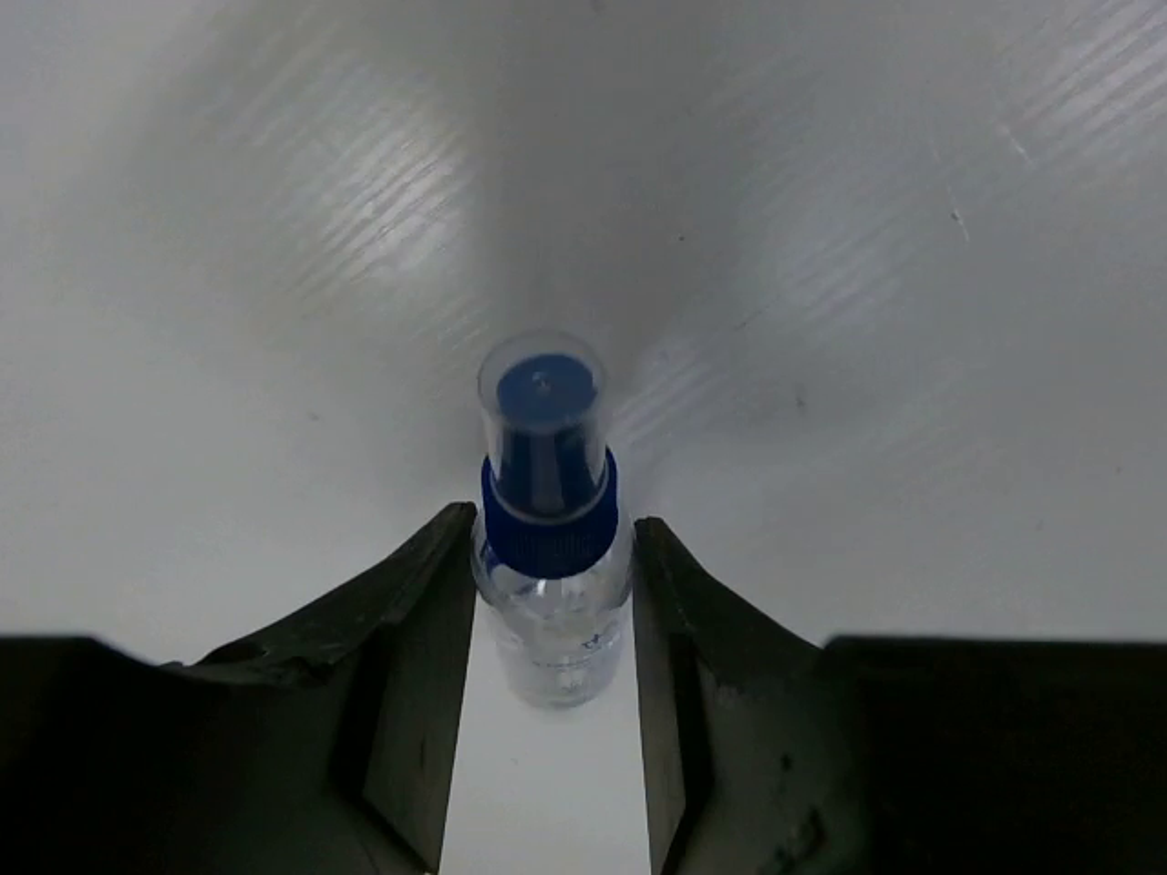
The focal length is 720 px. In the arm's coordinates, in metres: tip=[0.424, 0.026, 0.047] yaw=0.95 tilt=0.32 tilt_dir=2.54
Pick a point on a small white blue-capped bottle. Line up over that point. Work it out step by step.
Small white blue-capped bottle: at (553, 533)
Spot straight below the gripper: (554, 524)
Error right in the image ≈ 0.001 m
Error up in the image ≈ 0.008 m
Image right, in the arm's axes = (cos(yaw), sin(yaw)) = (cos(0.95), sin(0.95)) = (0.582, 0.813)
Image up, in the arm's axes = (-sin(yaw), cos(yaw)) = (-0.813, 0.582)
Move = error right × image right + error up × image up = 0.001 × (0.582, 0.813) + 0.008 × (-0.813, 0.582) = (-0.006, 0.005) m
Goal = tip + move = (0.424, 0.026) + (-0.006, 0.005) = (0.418, 0.031) m
Distance to move = √((-0.006)² + 0.005²) = 0.008 m
Lined up before the move (within 0.02 m)? 0.008 < 0.02, so yes
